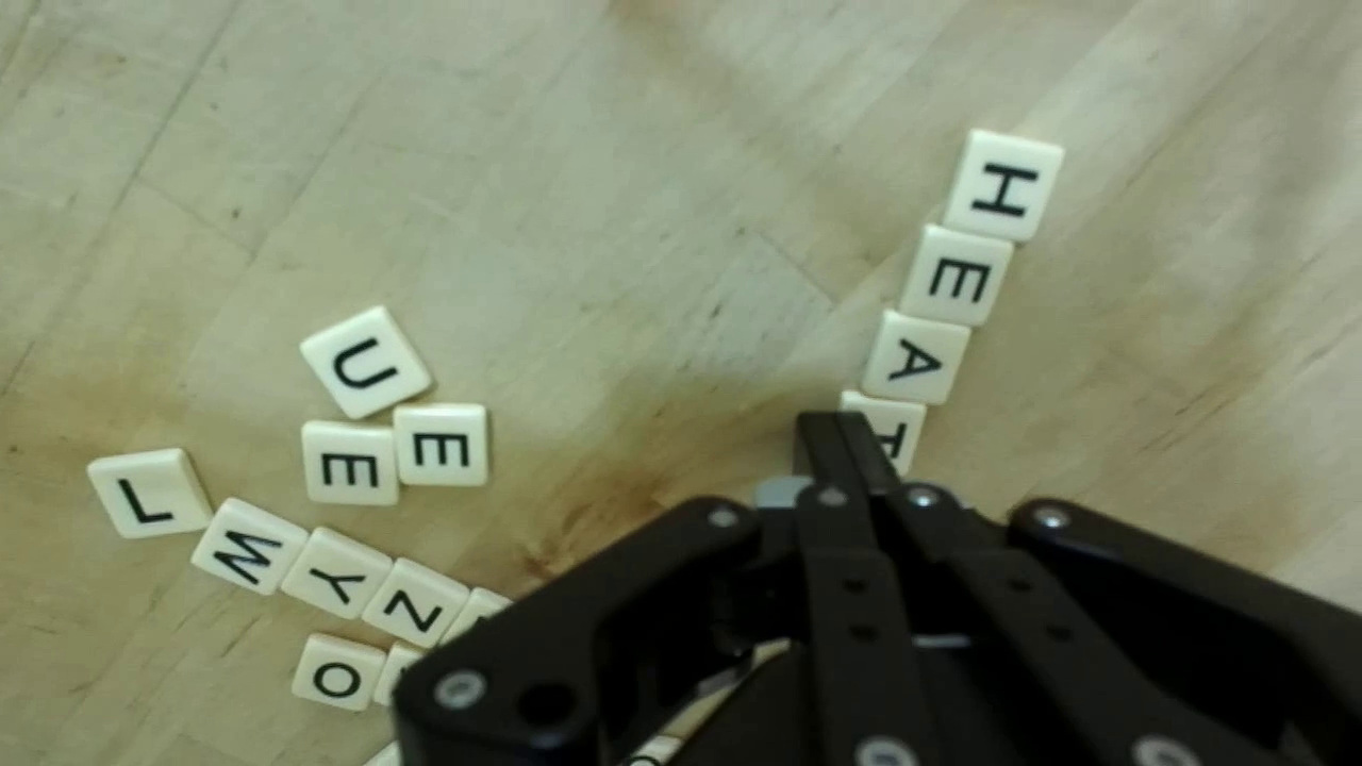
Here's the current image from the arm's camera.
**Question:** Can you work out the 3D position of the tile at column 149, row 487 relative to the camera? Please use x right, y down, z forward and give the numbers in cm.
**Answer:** -11.2, 2.1, 16.4

